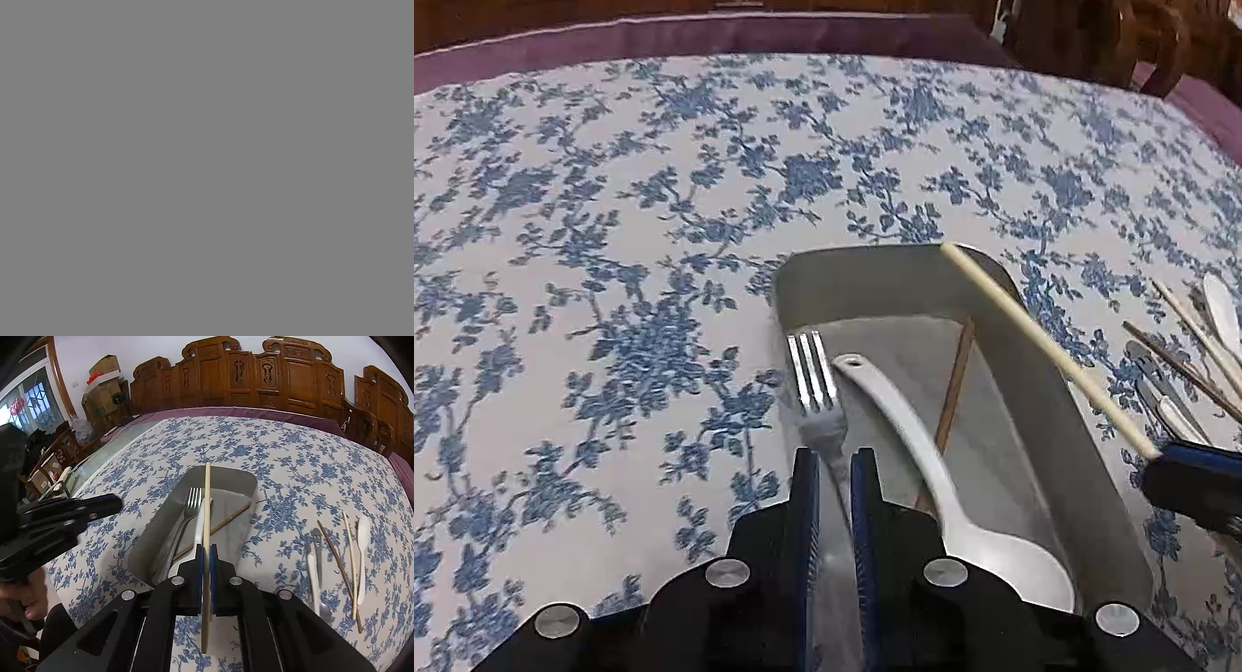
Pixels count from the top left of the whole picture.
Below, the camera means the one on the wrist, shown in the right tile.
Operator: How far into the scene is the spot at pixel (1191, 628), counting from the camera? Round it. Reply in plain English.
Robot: 8 inches from the camera.
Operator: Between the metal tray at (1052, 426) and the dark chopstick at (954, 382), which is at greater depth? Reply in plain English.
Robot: The dark chopstick is the farther one.
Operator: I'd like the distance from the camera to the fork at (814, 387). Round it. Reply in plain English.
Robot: I'd estimate 10 inches.
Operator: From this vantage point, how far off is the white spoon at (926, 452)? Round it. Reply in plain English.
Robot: 9 inches, roughly.
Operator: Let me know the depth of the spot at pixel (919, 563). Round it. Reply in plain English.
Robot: 3 inches or so.
